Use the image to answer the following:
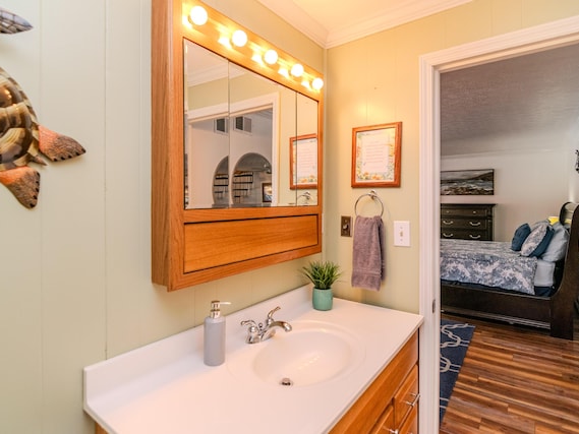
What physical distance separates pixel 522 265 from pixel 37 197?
13.7ft

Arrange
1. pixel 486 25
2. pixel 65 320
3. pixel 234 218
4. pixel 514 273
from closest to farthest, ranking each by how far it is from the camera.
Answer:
pixel 65 320
pixel 234 218
pixel 486 25
pixel 514 273

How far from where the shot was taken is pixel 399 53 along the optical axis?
1629 mm

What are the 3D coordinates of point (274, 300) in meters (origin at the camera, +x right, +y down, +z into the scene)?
(-0.07, 0.37, 1.50)

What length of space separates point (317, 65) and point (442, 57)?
601mm

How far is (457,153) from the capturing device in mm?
6264

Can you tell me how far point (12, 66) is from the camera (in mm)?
719

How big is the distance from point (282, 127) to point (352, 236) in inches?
26.6

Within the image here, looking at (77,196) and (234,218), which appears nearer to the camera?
(77,196)

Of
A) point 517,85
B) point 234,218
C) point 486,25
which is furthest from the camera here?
point 517,85

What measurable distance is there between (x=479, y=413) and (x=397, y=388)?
1.32 m

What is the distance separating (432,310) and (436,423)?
0.56 m

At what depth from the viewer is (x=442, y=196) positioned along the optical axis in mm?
6432

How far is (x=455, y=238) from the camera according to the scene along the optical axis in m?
6.08

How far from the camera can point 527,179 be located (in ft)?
19.0

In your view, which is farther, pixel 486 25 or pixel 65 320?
pixel 486 25

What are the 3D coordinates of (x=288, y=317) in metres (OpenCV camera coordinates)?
(-0.01, 0.46, 1.55)

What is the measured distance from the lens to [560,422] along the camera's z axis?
6.92 ft

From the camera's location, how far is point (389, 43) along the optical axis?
1657mm

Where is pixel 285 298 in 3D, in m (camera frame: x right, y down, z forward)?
(-0.02, 0.38, 1.56)

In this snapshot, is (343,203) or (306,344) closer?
(306,344)

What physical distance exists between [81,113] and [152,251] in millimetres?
420

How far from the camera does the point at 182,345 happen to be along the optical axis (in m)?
1.09
